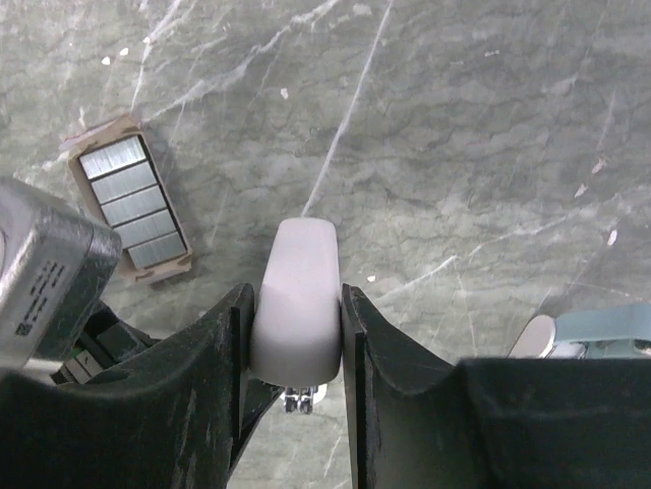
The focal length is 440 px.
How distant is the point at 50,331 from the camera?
108 millimetres

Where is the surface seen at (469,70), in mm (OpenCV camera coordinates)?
(71, -86, 219)

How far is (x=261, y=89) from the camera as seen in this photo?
8.81 inches

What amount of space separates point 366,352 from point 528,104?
0.607ft

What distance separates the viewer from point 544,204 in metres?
0.23

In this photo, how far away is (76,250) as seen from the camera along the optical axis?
0.345 ft

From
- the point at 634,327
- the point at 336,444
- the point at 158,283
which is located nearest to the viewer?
the point at 634,327

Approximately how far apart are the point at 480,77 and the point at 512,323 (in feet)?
0.44

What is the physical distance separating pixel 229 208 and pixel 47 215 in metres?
0.14

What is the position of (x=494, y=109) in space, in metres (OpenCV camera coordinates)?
(0.085, -0.068, 0.223)

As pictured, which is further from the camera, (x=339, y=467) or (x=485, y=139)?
(x=339, y=467)

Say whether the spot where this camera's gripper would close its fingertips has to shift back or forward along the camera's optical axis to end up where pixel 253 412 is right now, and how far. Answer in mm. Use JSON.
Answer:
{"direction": "forward", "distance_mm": 78}

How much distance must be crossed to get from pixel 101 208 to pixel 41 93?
6.7cm

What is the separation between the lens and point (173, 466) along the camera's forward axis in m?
0.07

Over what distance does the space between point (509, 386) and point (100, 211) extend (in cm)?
24.5

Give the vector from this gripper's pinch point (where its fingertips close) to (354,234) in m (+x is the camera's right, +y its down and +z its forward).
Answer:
(0.024, -0.023, 0.091)

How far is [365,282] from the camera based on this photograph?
0.25m

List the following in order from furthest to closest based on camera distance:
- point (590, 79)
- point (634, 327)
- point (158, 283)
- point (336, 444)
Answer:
point (336, 444)
point (158, 283)
point (590, 79)
point (634, 327)

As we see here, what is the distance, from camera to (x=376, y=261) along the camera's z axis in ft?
0.80

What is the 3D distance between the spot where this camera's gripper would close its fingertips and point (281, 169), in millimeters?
103

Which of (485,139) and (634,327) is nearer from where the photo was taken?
(634,327)

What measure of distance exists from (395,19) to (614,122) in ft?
0.40

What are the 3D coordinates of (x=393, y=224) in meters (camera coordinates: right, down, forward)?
(0.036, -0.011, 0.238)

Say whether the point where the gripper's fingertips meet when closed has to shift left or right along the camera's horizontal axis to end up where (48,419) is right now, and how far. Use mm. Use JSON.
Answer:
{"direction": "left", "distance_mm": 18}

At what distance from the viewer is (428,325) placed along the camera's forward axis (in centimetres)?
25.1

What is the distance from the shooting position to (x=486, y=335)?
0.825 feet
